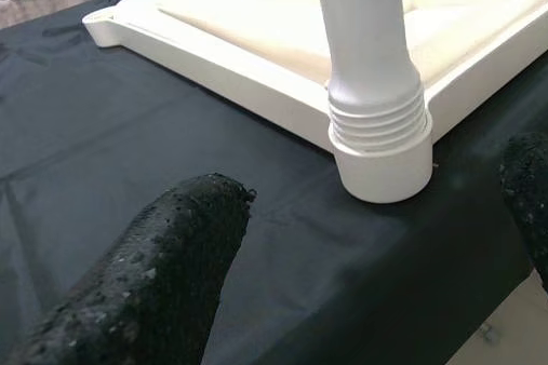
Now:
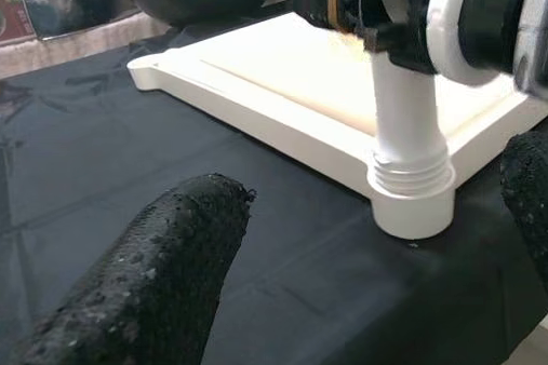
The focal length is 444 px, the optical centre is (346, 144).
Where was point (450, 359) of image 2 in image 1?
[475, 279]
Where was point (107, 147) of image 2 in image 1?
[93, 95]
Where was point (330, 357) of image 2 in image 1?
[351, 282]
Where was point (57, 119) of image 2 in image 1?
[38, 72]
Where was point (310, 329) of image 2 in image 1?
[327, 256]
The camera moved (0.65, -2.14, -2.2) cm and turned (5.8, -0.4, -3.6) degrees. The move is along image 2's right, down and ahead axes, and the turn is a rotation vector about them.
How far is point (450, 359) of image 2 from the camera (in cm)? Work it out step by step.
Match in image 1: (475, 279)
Lens distortion: small
Corrected for the turn = (475, 279) rotated by (-5.8, 0.4, 3.6) degrees = (473, 339)
Parallax in x = 473 - 450 = 23 px
Pixels from centre = 473 - 346 = 127 px
Depth = (focal length * move right - pixels from centre * move ahead) / parallax = (444 * 0.65 - 127 * (-2.2)) / 23 = (288.6 - (-279.4)) / 23 = 568 / 23 = 24.7 cm
